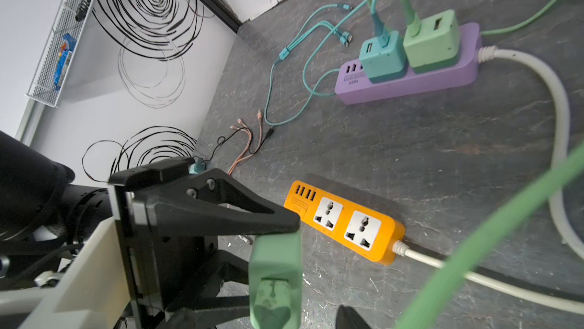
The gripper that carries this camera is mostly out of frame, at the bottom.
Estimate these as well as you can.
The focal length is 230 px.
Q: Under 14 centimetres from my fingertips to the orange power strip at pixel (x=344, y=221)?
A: no
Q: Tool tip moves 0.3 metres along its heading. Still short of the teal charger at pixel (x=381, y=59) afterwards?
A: no
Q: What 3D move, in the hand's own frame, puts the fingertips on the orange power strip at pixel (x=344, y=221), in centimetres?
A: right by 10.2, down by 7.4 and forward by 16.9
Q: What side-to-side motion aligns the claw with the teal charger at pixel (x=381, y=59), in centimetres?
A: right by 13.7
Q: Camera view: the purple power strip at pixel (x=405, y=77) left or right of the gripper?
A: right
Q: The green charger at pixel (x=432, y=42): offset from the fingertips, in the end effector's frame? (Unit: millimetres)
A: right by 168, up by 103 and forward by 196
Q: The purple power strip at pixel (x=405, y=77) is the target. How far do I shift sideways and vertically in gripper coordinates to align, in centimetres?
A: right by 17.3 and up by 7.2
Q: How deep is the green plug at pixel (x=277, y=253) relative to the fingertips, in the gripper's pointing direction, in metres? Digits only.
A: 0.026
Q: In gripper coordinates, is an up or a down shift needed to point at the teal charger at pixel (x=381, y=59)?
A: up
